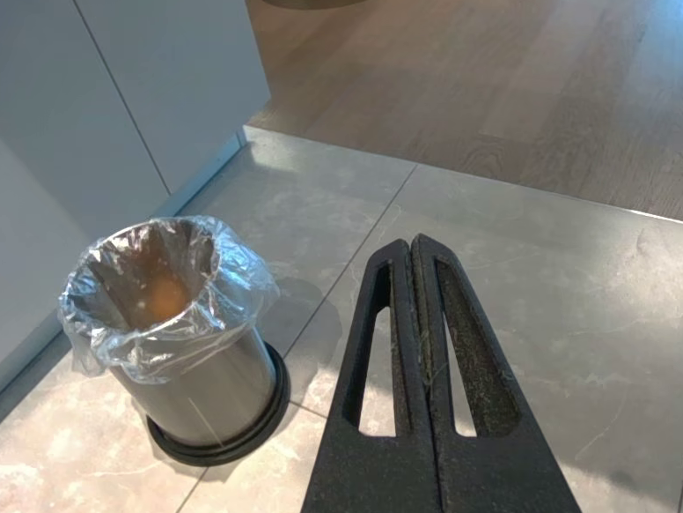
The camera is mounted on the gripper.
Give the 3D distance separating the surface at <682, 134> and the surface at <488, 3>. Measure in m.
=> 0.725
Give the 3D distance separating the surface at <642, 0> and the surface at <411, 135>. Measure in m.
=> 0.829
Give the 3D distance separating the surface at <523, 152> and the surface at <177, 144>. Measure in m.
=> 0.693
which of the surface at <488, 3> and the surface at <682, 134> does the camera see from farther away
=> surface at <488, 3>
Is the surface at <642, 0> more in the foreground than the surface at <523, 152>? Yes or no?
=> no
